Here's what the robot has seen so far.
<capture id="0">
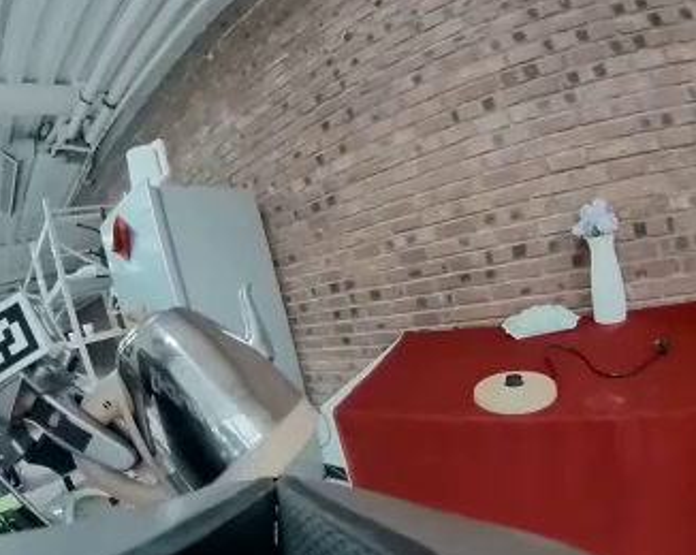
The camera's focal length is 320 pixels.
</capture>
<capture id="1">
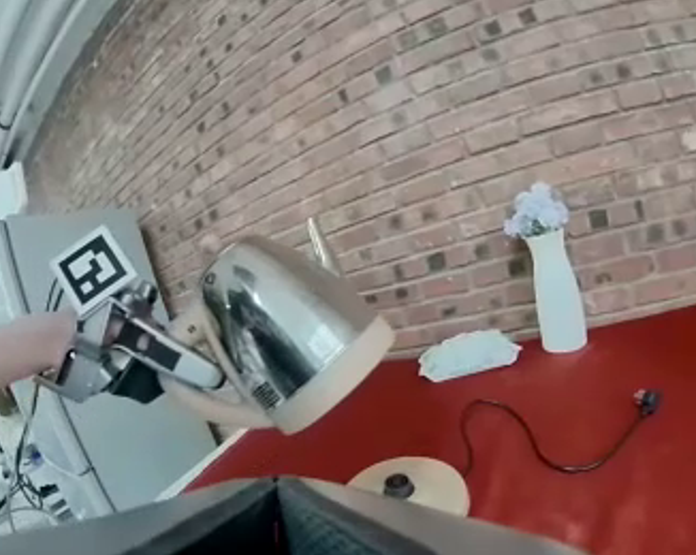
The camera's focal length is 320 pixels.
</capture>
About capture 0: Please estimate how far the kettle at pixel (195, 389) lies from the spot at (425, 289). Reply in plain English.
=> The distance is about 1062 millimeters.
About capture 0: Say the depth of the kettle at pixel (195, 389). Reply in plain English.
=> Maybe 227 millimeters.
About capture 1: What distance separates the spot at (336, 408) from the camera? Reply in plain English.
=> Depth: 659 millimeters.
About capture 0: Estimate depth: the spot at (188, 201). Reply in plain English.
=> Roughly 1116 millimeters from the viewpoint.
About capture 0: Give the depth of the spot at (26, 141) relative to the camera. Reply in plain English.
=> About 1859 millimeters.
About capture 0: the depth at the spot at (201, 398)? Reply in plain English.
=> It's roughly 225 millimeters from the lens.
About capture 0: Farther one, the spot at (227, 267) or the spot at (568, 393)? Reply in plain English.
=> That's the spot at (227, 267).
